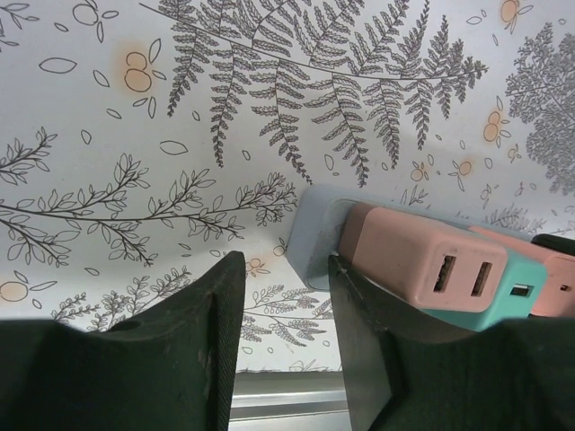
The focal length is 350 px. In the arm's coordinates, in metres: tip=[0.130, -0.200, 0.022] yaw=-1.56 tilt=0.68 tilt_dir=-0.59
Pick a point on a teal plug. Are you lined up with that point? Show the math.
Teal plug: at (524, 278)
Where the gripper would land if lowered straight down: (268, 242)
Error right in the picture ≈ 0.073 m
Error up in the picture ≈ 0.001 m
Picture right, in the arm's axes = (cos(yaw), sin(yaw)) = (cos(-1.56), sin(-1.56)) = (0.011, -1.000)
Picture up, in the arm's axes = (-sin(yaw), cos(yaw)) = (1.000, 0.011)
Move = error right × picture right + error up × picture up = 0.073 × (0.011, -1.000) + 0.001 × (1.000, 0.011) = (0.002, -0.073) m
New position = tip + move = (0.130, -0.200) + (0.002, -0.073) = (0.132, -0.273) m
Distance to move = √(0.002² + (-0.073)²) = 0.073 m
Lined up (within 0.02 m)? 0.073 ≥ 0.02, so no
